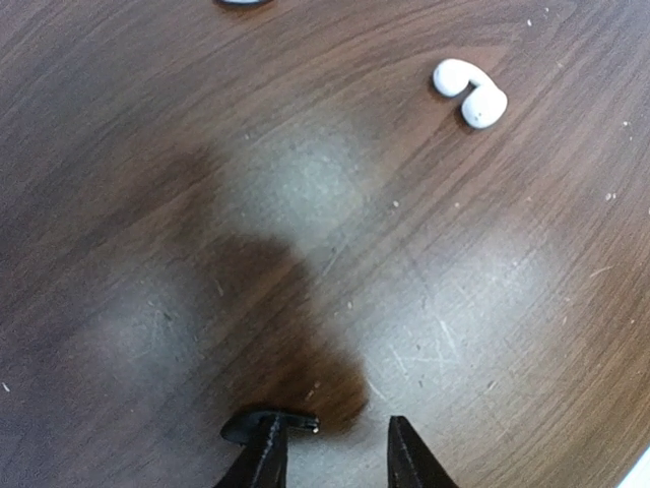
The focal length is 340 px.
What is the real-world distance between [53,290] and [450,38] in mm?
176

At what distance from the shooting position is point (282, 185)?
10.4cm

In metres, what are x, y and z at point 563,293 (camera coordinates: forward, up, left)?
(0.121, -0.016, -0.096)

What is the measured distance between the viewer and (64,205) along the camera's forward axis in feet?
0.305

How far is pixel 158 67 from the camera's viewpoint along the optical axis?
0.317 feet

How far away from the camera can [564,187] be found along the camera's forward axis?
0.120 metres

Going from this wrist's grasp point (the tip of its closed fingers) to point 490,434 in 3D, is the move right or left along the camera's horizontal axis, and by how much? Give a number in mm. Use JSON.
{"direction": "right", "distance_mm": 63}

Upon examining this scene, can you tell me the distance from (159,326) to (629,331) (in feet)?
0.702

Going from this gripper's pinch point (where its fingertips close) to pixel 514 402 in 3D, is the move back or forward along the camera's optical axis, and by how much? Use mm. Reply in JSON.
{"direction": "forward", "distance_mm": 26}

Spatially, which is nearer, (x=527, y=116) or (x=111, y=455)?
(x=111, y=455)

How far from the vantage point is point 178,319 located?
100mm

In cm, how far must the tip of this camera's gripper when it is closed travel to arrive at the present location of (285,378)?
2.4

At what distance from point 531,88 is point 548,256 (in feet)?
0.234

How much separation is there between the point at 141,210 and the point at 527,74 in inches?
6.28

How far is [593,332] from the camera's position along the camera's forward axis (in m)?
0.125

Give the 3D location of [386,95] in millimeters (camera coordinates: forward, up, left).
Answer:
(108, 55, -18)

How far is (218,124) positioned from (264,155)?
0.019 metres

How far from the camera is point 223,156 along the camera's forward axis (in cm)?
10.1

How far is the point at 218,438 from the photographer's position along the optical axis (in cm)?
10.3

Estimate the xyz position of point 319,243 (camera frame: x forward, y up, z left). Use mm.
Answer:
(106, 3, 4)

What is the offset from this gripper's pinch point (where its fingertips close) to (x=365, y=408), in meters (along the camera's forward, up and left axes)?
(0.017, 0.000, -0.010)

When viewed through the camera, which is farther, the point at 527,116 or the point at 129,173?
the point at 527,116

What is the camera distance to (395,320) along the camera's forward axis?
11.0 cm

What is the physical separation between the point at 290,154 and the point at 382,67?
0.046 m
